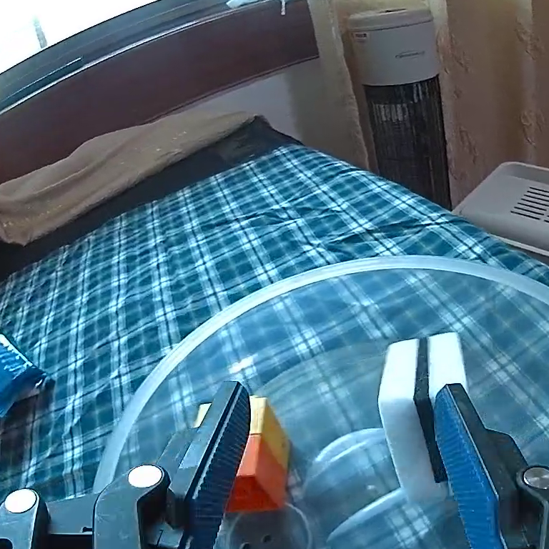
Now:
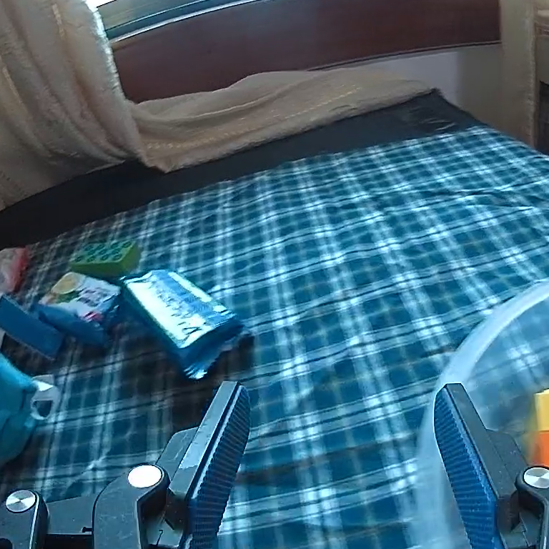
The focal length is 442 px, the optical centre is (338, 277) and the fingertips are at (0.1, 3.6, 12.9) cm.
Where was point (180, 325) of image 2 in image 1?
out of view
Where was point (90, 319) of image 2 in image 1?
out of view
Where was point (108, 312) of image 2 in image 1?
out of view
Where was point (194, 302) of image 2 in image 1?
[9, 358]
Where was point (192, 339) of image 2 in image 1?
[0, 388]
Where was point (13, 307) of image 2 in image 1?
out of view
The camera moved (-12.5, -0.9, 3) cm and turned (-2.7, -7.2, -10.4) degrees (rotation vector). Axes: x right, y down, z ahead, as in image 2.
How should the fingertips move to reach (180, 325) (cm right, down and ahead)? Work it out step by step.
Match in image 1: out of view, so can't triangulate
Depth: about 22.4 cm
Right of the camera: about -8.4 cm
Down from the camera: about 2.6 cm
From the fingertips = (right, down, depth) - fingertips = (-8.4, 2.6, 22.4) - (0.1, 3.6, 12.9) = (-8.5, -1.0, 9.5) cm
Is that point where the fingertips would close? no
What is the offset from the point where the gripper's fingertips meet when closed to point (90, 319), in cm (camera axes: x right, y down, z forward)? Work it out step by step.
Match in image 1: out of view, so can't triangulate
Depth: about 25.3 cm
Right of the camera: about -16.1 cm
Down from the camera: about 2.7 cm
From the fingertips = (right, down, depth) - fingertips = (-16.1, 2.7, 25.3) - (0.1, 3.6, 12.9) = (-16.2, -0.9, 12.4) cm
Is that point where the fingertips would close? no
